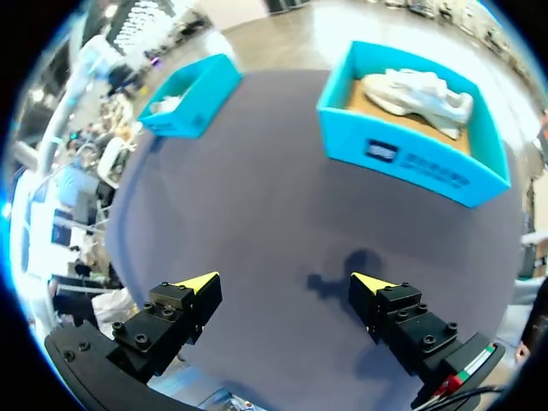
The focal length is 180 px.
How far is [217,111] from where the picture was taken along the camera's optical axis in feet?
1.676

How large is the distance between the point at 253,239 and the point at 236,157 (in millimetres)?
210

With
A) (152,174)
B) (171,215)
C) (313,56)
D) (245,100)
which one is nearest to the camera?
(171,215)

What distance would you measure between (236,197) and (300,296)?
0.827ft

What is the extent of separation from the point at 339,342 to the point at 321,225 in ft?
0.772

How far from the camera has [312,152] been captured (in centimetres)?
37.3

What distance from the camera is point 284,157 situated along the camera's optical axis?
0.388 meters

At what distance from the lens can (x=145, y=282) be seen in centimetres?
42.7

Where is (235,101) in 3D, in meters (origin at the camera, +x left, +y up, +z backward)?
(0.166, 0.360, -0.499)

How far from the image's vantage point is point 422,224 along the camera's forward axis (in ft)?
0.898

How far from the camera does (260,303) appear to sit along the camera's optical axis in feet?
1.060

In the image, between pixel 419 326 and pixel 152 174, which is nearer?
pixel 419 326

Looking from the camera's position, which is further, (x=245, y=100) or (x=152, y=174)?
(x=152, y=174)

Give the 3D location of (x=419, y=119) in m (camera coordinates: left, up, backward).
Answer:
(-0.329, 0.226, -0.313)

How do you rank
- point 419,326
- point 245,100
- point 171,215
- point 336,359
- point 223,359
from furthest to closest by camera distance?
point 245,100, point 171,215, point 223,359, point 336,359, point 419,326

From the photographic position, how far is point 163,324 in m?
0.049

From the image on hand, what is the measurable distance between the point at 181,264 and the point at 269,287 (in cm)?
24.9

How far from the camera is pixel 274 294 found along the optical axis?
0.321 m

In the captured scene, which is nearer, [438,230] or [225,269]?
[438,230]

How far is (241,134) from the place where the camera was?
44.4 cm

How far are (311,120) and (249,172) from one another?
0.644 feet

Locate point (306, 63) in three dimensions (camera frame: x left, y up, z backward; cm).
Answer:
(-23.0, 169.4, -156.1)

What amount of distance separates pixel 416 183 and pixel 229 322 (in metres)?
0.490
